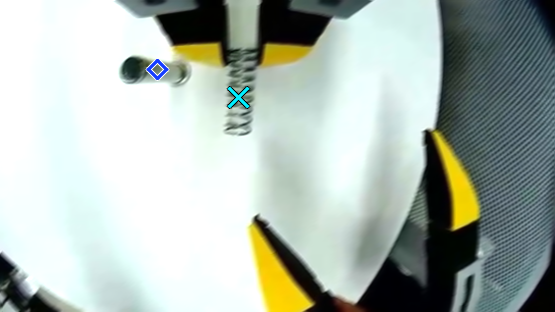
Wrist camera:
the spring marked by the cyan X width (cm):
1.6
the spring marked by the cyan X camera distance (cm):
12.9
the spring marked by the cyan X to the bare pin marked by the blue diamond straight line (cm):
5.7
